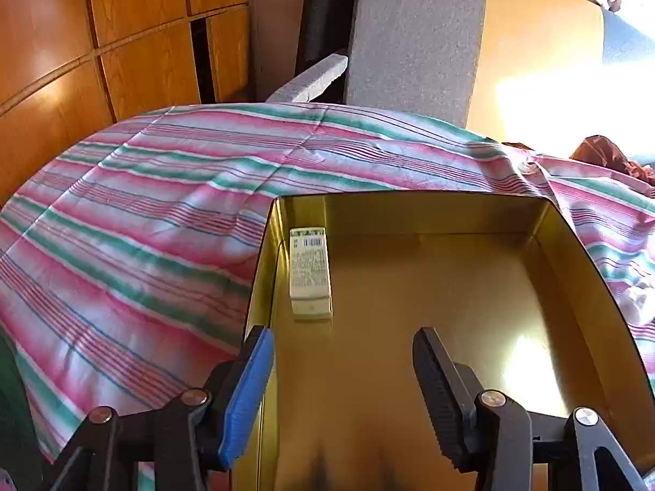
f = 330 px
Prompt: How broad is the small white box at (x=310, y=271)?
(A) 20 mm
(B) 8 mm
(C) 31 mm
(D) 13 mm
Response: C

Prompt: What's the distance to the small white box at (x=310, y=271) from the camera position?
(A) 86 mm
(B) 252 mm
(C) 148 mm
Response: B

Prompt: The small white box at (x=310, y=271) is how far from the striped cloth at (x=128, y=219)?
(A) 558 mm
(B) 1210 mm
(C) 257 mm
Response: C

